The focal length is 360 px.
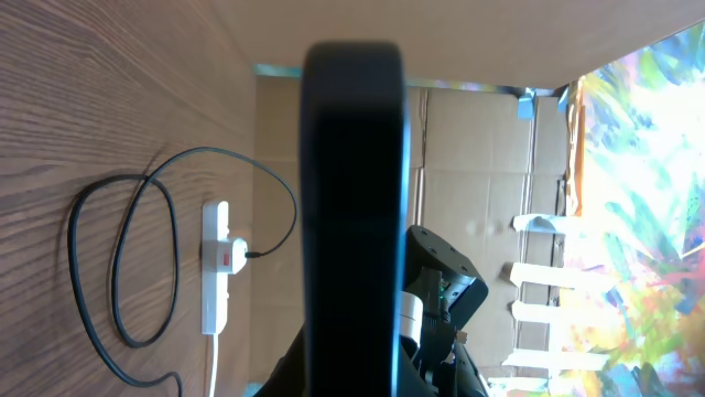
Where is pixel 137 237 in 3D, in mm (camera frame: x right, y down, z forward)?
(-210, 37, 346)

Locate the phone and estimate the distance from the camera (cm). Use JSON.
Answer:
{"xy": [353, 199], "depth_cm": 4.9}

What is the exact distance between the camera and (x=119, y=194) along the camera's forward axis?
313mm

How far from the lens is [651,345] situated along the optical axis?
1067mm

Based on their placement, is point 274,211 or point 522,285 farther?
point 522,285

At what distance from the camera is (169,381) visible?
43.2cm

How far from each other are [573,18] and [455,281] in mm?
534

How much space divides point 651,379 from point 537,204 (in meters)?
0.67

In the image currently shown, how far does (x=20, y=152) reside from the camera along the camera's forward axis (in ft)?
0.69

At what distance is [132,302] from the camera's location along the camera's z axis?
0.34 metres

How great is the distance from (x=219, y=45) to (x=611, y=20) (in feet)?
2.06

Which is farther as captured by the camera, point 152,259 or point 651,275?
point 651,275

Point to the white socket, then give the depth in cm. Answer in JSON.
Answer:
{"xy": [221, 267], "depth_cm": 53.2}

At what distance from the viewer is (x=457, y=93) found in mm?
944

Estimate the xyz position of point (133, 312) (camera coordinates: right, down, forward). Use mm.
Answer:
(-212, 110, 344)

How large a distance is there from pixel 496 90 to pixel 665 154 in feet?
1.75

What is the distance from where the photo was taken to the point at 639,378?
107.3 cm

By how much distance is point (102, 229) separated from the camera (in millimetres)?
291

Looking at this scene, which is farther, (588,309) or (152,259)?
(588,309)
